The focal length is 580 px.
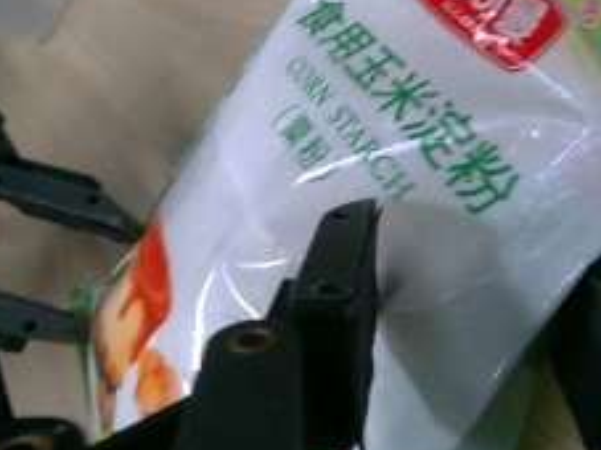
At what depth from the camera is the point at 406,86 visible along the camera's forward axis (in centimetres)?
9.7

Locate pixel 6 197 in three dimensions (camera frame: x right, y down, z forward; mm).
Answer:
(-82, -8, 181)

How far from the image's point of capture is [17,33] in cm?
38.4

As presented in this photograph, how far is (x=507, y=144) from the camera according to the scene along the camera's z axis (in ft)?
0.276

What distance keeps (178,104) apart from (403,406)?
18.6 centimetres

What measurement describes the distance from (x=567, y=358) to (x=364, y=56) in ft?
0.212

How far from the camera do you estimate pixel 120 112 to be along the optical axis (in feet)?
0.946

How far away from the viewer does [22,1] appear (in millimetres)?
375

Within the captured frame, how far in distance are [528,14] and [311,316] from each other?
0.060m

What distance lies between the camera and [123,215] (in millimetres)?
172

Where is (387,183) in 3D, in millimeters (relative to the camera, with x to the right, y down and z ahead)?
(15, -7, 95)

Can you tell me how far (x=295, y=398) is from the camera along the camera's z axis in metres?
0.059

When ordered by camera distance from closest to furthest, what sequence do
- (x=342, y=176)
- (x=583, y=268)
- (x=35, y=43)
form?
(x=583, y=268)
(x=342, y=176)
(x=35, y=43)

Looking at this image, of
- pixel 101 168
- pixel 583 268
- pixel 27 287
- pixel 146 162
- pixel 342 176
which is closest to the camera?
pixel 583 268

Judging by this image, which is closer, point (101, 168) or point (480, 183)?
point (480, 183)

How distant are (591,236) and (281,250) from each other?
51mm

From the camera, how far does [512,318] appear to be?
0.259 feet

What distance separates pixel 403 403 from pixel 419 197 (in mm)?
32

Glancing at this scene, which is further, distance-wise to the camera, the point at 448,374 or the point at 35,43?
the point at 35,43

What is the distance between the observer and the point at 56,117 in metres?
0.353

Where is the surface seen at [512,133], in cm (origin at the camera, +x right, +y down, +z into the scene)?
(3.3, -1.4, 8.4)

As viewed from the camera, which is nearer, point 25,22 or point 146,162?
point 146,162

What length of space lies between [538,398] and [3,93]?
44.4cm
